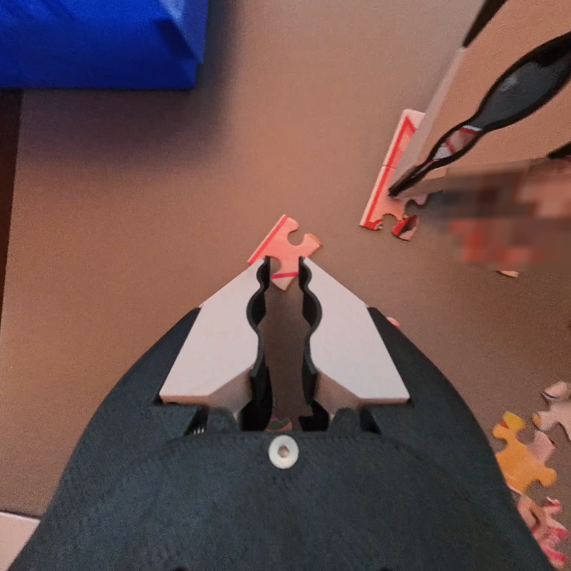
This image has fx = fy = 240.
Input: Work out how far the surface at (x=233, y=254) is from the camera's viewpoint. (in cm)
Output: Approx. 16.7 cm
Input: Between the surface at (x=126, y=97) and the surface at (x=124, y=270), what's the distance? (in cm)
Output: Approx. 12.4 cm
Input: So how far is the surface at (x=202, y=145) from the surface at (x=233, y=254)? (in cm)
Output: Approx. 8.0 cm
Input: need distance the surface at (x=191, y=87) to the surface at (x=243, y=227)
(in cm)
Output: Approx. 10.2 cm
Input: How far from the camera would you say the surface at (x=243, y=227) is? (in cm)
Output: Approx. 16.5 cm
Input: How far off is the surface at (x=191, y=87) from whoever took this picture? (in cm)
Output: Approx. 16.4 cm
